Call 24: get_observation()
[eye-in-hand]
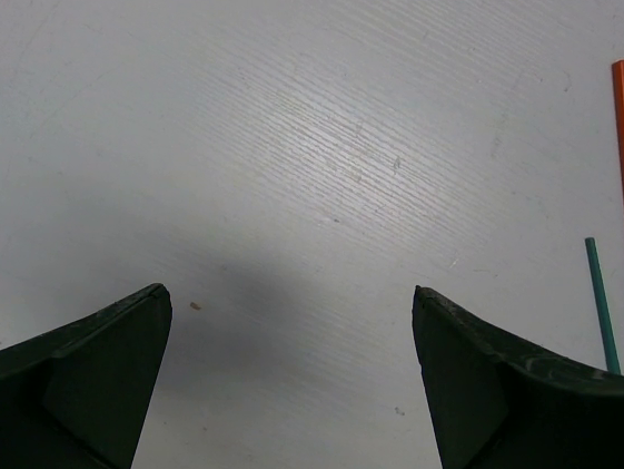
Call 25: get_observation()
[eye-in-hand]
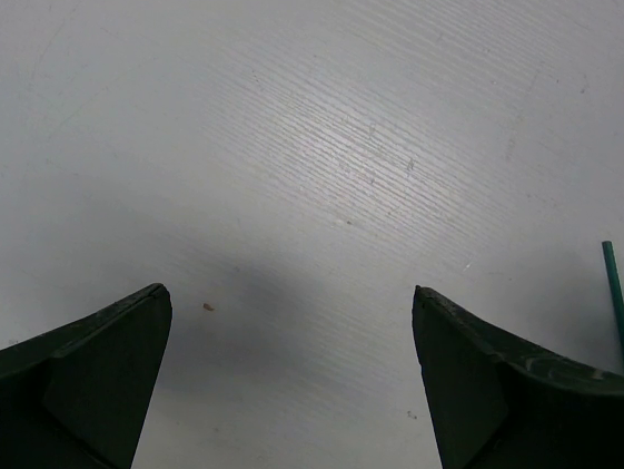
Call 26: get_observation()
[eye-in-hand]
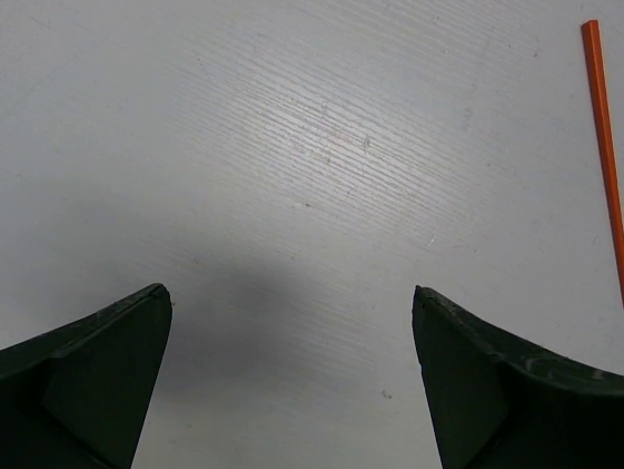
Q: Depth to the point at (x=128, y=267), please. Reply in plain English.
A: Somewhere near 25.5cm.
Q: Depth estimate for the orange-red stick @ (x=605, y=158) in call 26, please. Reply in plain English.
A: Maybe 27.9cm.
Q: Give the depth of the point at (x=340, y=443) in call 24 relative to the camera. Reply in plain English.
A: It's roughly 28.1cm from the lens.
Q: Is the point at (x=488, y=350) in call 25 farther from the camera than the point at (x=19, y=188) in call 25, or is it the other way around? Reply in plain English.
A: The point at (x=19, y=188) in call 25 lies farther out.
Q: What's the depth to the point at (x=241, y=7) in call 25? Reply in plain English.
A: It's 25.7cm away.
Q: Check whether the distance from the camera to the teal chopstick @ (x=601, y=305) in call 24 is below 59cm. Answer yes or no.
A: yes
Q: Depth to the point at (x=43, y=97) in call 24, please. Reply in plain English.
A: 24.9cm from the camera.
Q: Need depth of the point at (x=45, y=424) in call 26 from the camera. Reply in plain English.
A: About 7.8cm from the camera.
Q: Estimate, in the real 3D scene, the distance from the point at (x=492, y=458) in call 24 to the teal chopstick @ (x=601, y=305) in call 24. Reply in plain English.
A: Best guess: 25.9cm.
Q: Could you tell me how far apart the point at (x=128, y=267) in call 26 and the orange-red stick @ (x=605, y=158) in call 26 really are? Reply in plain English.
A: Close to 30.3cm.
